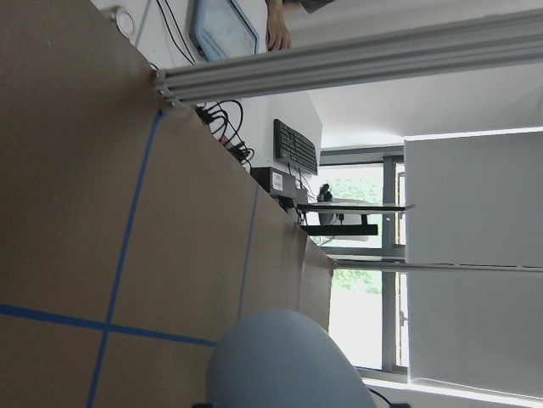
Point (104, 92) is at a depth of fifty-three centimetres.
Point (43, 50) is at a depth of forty-five centimetres.
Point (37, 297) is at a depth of forty-four centimetres.
